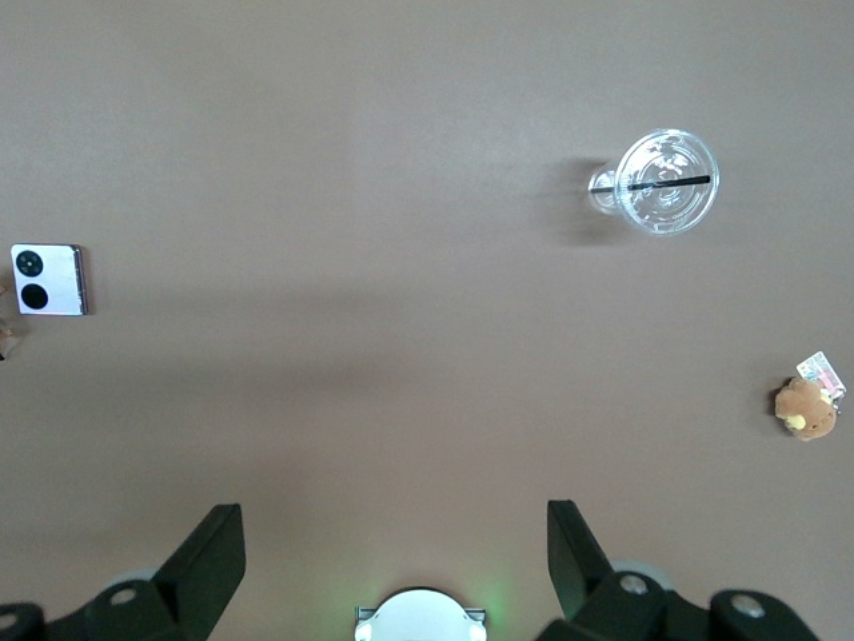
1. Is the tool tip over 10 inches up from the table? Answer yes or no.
Yes
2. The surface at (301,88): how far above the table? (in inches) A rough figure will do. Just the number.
0
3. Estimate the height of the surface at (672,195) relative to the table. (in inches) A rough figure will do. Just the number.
6
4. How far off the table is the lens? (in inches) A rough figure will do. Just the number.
25
